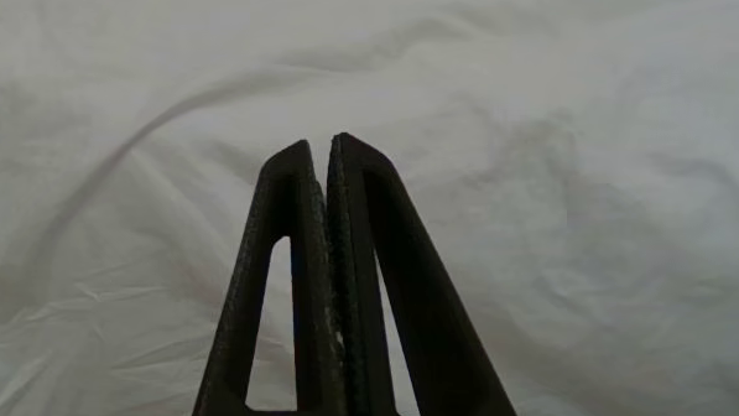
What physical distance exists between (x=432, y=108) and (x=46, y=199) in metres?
0.210

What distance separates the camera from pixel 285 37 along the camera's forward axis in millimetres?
432

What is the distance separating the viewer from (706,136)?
0.460m

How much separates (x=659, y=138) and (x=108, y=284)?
0.306m

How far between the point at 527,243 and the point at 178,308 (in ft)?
0.627

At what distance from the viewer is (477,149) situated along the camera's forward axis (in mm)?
438

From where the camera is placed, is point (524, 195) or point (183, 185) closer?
point (183, 185)

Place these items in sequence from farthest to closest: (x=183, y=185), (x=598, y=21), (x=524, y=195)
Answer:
(x=598, y=21) → (x=524, y=195) → (x=183, y=185)

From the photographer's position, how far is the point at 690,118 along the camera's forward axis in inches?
18.18

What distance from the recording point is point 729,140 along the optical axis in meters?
0.461

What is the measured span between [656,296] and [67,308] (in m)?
0.322

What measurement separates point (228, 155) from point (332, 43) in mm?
84

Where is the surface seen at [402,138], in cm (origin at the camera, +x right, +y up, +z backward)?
(1.6, 3.7, -42.9)

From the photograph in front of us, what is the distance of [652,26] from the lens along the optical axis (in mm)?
482

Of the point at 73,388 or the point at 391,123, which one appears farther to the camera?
the point at 73,388

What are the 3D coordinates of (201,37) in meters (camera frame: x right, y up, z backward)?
(-0.091, 0.091, -0.425)

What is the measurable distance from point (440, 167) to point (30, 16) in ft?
0.779

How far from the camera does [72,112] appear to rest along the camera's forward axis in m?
0.405

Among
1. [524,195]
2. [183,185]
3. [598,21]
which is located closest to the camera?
[183,185]

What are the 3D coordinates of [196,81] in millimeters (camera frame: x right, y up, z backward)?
(-91, 66, -414)

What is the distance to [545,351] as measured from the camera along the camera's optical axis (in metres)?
0.468

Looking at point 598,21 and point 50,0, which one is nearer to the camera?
point 50,0

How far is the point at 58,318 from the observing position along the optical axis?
44.3 centimetres
